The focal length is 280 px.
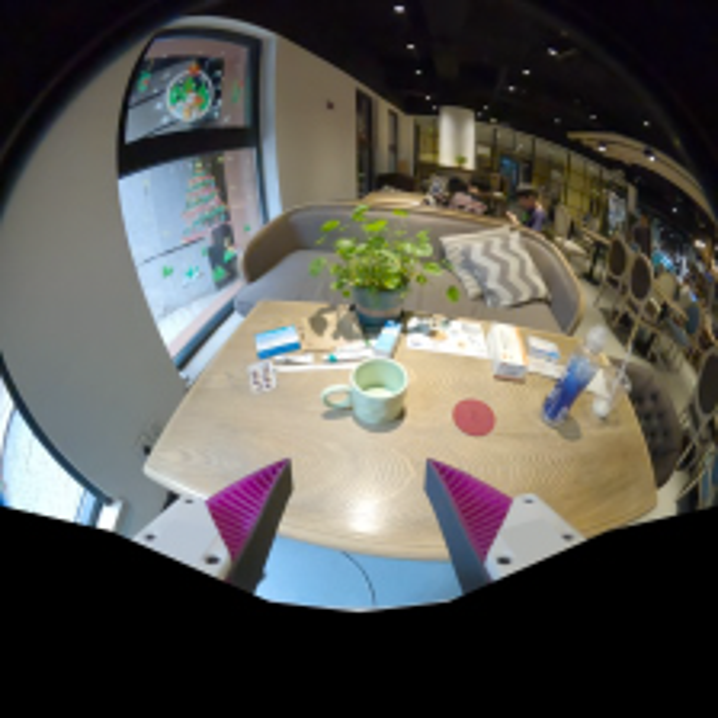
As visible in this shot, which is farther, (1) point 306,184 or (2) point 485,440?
(1) point 306,184

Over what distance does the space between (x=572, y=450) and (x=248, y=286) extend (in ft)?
4.848

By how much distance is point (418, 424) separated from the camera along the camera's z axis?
0.507m

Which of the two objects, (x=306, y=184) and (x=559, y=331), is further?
(x=306, y=184)

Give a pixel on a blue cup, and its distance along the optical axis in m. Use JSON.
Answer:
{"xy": [572, 399], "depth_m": 0.428}

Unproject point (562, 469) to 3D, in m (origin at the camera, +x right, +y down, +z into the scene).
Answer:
(0.391, 0.217, 0.401)

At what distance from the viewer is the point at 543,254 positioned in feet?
4.141

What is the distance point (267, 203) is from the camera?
1.706 metres

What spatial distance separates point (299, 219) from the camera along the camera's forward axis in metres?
1.584

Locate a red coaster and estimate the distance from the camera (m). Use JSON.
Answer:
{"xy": [475, 418], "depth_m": 0.512}

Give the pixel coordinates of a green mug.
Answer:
[379,392]

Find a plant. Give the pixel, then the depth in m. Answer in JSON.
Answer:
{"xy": [376, 274], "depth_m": 0.616}

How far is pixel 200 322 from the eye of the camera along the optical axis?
1.367 metres

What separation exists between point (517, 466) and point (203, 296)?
1590mm

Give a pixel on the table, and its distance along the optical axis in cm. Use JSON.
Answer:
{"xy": [322, 466], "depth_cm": 44.3}

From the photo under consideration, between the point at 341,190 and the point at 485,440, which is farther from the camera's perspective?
the point at 341,190

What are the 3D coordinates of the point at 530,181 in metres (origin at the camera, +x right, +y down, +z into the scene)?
(3.700, -3.847, 4.279)

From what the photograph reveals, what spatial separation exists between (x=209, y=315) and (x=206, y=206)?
0.631 m

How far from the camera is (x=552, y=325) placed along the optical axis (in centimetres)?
115.5

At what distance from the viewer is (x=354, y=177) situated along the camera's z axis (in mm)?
3115

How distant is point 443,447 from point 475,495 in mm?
390

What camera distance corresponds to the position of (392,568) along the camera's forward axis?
0.860m
